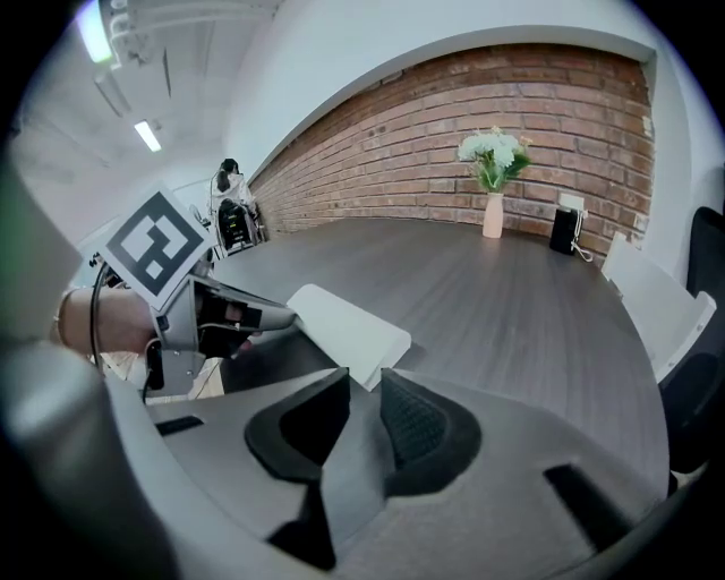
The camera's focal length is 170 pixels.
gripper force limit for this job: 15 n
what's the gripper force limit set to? the gripper force limit is 15 n.
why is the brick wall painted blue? it isn't blue, the bricks are reddish-brown.
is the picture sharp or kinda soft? a bit soft and hazy
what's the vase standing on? the vase is standing on the dark wood-grain table.
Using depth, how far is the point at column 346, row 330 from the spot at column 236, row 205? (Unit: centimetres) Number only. 162.1
